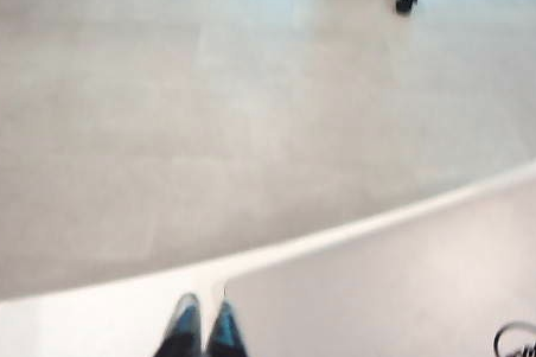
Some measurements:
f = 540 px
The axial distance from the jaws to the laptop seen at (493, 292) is 19.5 cm.
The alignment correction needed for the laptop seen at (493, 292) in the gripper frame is 16.5 cm right and 20.4 cm down.
